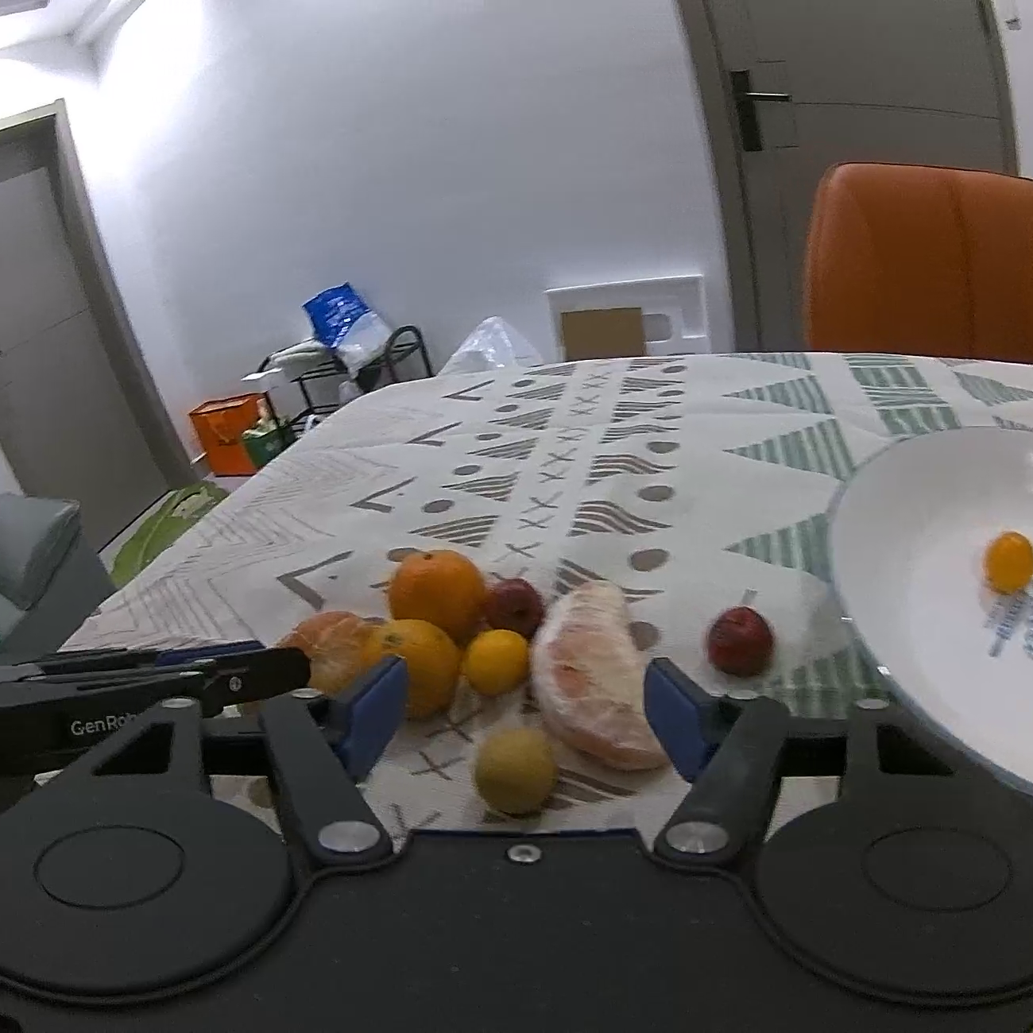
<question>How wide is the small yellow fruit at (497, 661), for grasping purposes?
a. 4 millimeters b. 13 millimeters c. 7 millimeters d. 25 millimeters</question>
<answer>d. 25 millimeters</answer>
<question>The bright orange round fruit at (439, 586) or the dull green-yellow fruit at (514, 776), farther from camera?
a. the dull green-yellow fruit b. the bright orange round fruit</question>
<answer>b. the bright orange round fruit</answer>
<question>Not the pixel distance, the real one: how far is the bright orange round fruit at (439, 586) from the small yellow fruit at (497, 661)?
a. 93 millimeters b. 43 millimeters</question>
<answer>b. 43 millimeters</answer>
